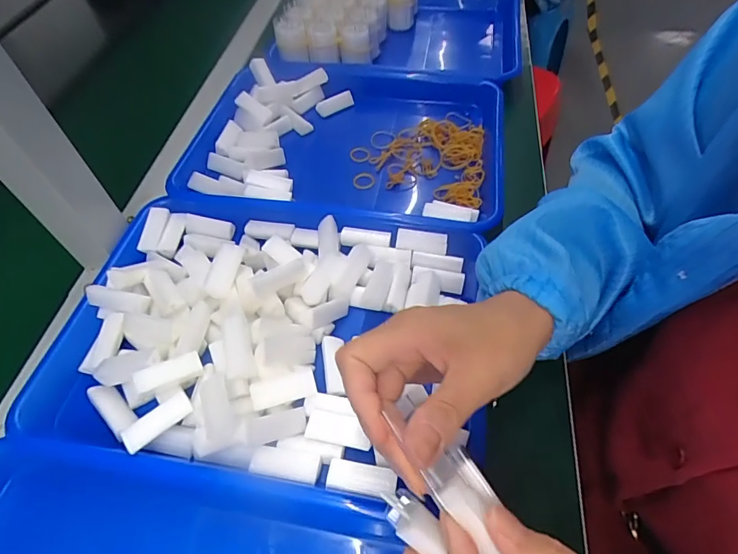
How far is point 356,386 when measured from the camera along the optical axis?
22.7cm

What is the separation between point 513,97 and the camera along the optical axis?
0.600m

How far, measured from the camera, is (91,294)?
35.9 cm

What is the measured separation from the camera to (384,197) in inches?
18.36

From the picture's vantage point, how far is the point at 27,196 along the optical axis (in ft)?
1.114

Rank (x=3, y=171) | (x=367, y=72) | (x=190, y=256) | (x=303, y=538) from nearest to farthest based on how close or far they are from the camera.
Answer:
(x=303, y=538)
(x=3, y=171)
(x=190, y=256)
(x=367, y=72)

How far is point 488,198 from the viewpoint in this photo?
1.448 feet

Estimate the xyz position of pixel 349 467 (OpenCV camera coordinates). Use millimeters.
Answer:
(-13, 125, 291)

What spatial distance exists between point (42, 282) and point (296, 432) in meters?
0.451

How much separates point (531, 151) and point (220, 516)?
2.102ft

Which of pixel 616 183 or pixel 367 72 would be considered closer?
pixel 616 183

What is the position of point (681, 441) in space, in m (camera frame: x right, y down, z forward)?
(0.160, 0.084, 0.226)

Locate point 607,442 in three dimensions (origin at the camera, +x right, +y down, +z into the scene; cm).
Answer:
(16.5, 11.4, 30.6)

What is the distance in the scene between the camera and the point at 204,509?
29.7 cm

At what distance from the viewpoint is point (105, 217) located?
1.272 ft

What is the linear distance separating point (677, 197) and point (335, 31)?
44.9 cm

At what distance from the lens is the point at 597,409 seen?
334mm

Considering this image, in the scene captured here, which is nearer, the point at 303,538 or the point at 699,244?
the point at 699,244

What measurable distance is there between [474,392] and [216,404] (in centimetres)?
18.2

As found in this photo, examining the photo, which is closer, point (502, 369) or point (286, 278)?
point (502, 369)

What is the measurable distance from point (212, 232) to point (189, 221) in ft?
0.082

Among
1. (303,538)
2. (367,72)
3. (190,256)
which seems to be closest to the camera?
(303,538)

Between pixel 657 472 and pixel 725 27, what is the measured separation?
10.80 inches
